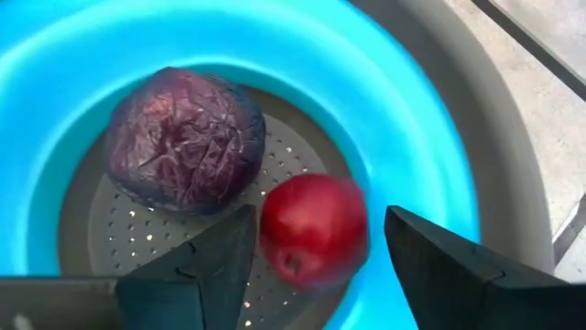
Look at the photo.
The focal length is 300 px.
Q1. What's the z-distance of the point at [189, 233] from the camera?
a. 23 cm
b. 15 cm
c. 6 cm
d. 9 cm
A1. b

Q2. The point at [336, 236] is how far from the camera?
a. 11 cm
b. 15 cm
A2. a

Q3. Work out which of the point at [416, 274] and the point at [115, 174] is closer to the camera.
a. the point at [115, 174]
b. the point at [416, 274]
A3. b

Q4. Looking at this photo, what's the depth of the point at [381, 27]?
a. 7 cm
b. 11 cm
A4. b

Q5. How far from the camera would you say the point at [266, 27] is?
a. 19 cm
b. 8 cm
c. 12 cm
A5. c

